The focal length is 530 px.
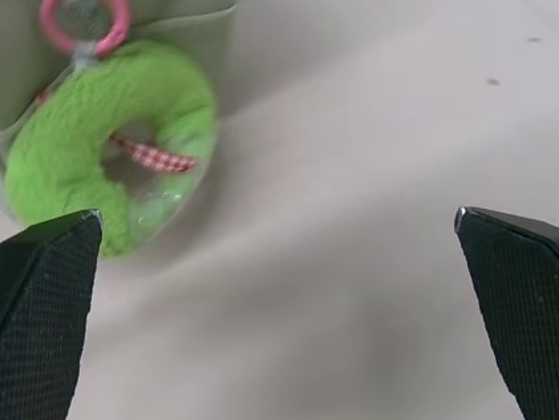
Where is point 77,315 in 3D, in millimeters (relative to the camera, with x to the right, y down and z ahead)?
(-34, 18, 86)

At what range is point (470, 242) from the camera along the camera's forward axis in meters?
0.101

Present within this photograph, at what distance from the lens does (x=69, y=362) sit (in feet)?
0.268

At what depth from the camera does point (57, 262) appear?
0.251 feet

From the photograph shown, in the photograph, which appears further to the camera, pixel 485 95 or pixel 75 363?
pixel 485 95

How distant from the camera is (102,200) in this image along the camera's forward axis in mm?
148

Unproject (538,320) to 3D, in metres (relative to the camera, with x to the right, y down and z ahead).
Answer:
(0.038, 0.016, 0.082)

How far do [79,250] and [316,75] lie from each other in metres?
0.178

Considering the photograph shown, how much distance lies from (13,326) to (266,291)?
0.134 m

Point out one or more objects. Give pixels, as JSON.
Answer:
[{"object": "pink ring", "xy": [84, 13]}, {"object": "small lime-green fuzzy ring keychain", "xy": [110, 141]}]

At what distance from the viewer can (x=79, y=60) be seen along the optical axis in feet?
0.458

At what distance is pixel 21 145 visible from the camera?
139 millimetres

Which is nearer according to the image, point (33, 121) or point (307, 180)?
point (33, 121)

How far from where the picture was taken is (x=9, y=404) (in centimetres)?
6.1

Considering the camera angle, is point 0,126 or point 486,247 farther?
point 0,126

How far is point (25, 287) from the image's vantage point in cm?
6.6

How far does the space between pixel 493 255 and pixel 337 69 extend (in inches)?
6.68

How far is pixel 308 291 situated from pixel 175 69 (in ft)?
0.301
